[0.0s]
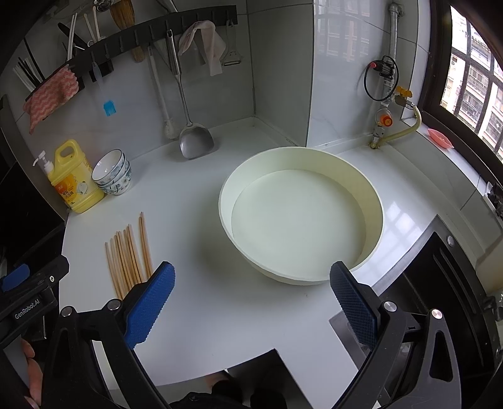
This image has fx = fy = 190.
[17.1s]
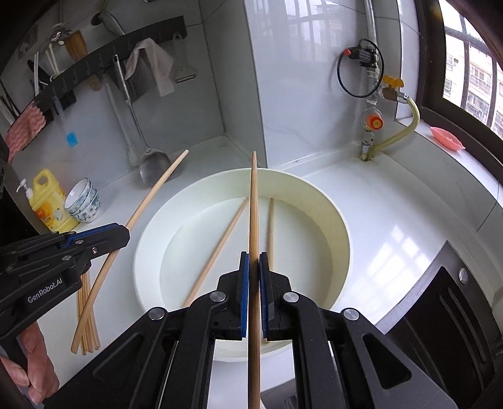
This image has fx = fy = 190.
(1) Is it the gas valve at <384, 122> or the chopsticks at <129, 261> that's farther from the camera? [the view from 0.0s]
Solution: the gas valve
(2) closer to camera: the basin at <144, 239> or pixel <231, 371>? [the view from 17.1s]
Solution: pixel <231, 371>
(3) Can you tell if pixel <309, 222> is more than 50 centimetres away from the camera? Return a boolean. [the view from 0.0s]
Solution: false
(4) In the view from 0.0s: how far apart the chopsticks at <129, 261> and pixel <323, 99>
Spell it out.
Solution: fifty-six centimetres
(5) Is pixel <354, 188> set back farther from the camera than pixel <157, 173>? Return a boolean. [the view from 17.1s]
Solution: false
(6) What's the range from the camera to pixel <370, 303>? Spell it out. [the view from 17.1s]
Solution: twenty-two centimetres
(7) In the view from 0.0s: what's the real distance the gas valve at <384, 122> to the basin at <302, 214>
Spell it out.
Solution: thirty-eight centimetres
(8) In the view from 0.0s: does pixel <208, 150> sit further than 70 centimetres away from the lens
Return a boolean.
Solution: false
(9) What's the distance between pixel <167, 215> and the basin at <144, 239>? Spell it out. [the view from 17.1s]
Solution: six centimetres
